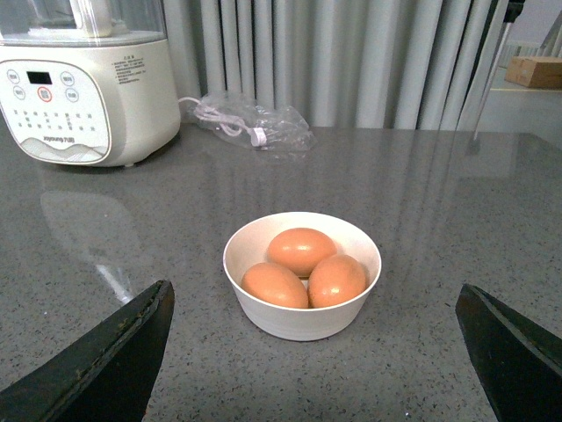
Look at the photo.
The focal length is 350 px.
Depth reading at the point at [226, 208]? 42 centimeters
camera to the point at [504, 329] distance pls 8 centimeters
Does the camera see the point at [332, 268] at a greater distance than the point at [1, 193]? Reply YES or NO. NO
camera to the point at [461, 374] distance pls 23 centimeters
distance from camera to the point at [362, 274]? 26 centimeters
depth of the point at [97, 410] 7 centimeters
